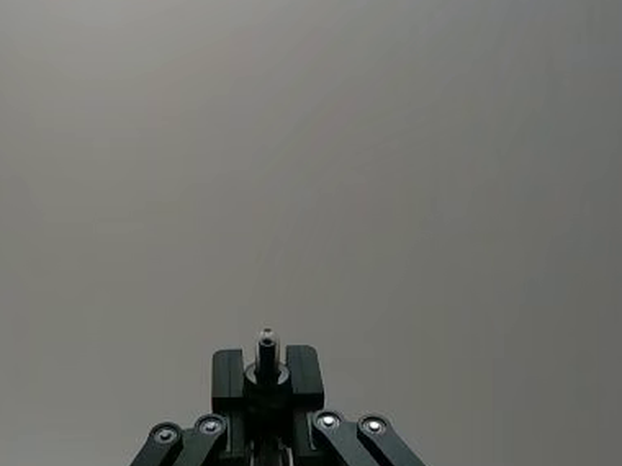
Distance of pixel column 460, row 0 from camera < 40 in?
yep
Distance of pixel column 485, row 386 from camera < 10 in?
nope
Distance of pixel column 328, row 463 from camera < 7 in?
yep
Distance of pixel column 13, row 331 from camera < 49 in?
yep
Distance of pixel column 95, row 347 from camera < 40 in?
yep
Distance of pixel column 205, row 313 from camera < 40 in?
yep
Tell me the distance from the camera to pixel column 295, row 44.
about 19.5 in
